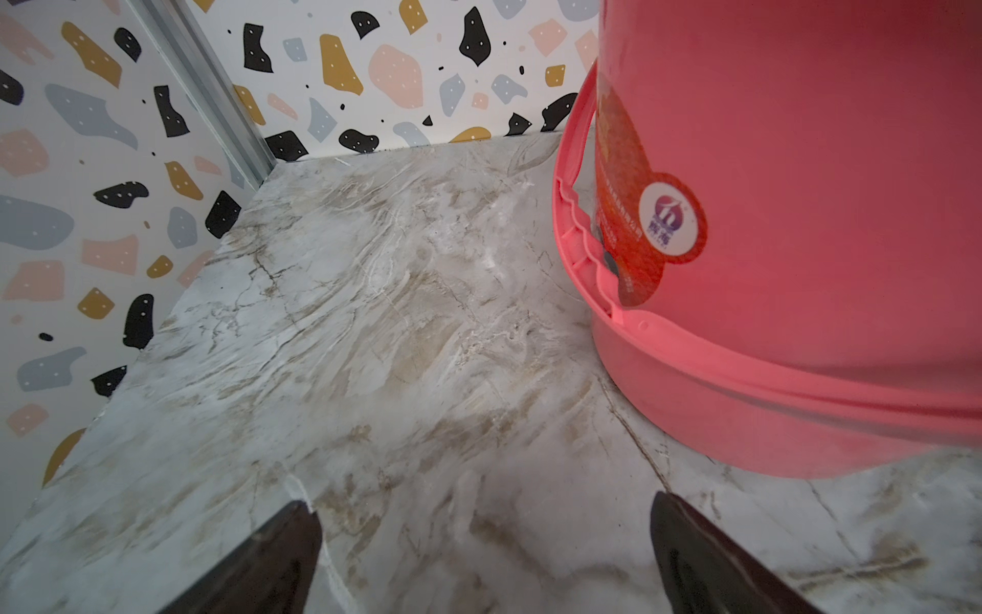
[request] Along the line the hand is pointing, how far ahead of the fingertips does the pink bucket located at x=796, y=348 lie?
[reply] The pink bucket located at x=796, y=348 is 1.3 centimeters ahead.
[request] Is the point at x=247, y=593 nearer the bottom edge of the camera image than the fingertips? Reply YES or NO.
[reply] YES.
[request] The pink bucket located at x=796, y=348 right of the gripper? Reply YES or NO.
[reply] YES
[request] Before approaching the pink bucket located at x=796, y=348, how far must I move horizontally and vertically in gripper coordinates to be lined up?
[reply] It's 7.9 centimeters right and 4.2 centimeters up.
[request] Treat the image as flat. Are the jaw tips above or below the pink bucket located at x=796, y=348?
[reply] In the image, the jaw tips are below the pink bucket located at x=796, y=348.
